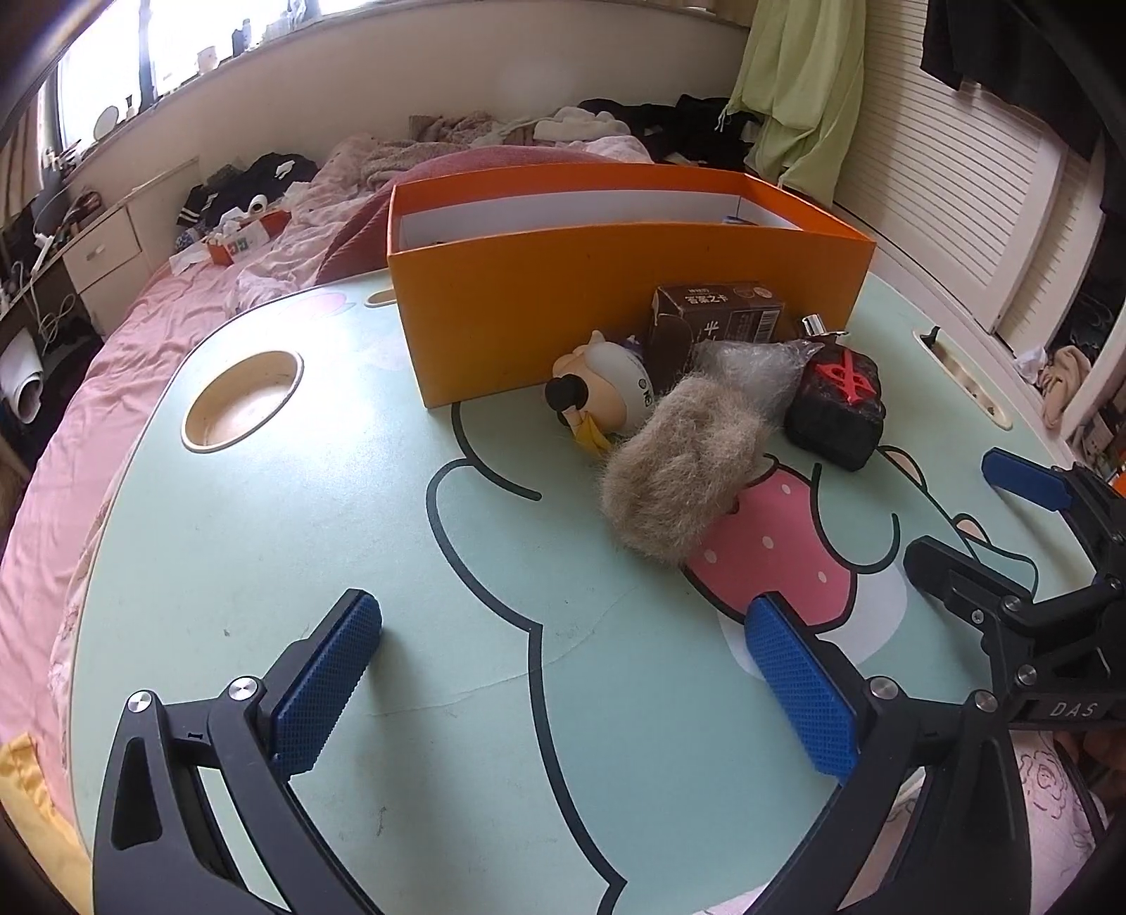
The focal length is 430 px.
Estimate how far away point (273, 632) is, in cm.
10.6
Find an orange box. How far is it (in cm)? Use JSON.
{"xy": [506, 264], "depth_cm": 12.9}
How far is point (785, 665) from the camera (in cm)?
8.4
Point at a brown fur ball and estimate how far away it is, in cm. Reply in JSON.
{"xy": [682, 471], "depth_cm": 10.4}
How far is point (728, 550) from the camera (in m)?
0.126
